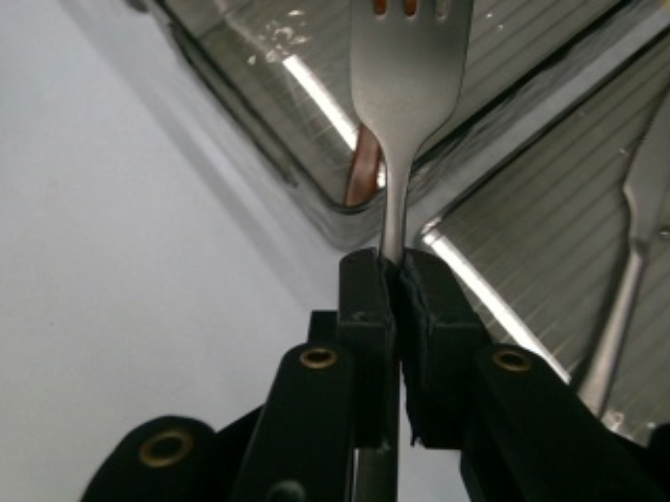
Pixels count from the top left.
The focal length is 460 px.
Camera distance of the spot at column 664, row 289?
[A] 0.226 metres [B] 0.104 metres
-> [A] 0.226 metres
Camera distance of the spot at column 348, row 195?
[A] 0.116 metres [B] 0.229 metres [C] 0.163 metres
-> [B] 0.229 metres
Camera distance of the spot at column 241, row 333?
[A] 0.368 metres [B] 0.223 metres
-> [B] 0.223 metres
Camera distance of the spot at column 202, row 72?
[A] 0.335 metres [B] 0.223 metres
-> [B] 0.223 metres
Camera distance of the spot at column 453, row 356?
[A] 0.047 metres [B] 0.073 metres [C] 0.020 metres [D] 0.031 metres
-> [B] 0.073 metres
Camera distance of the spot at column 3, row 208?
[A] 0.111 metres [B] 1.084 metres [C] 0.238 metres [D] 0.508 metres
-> [C] 0.238 metres
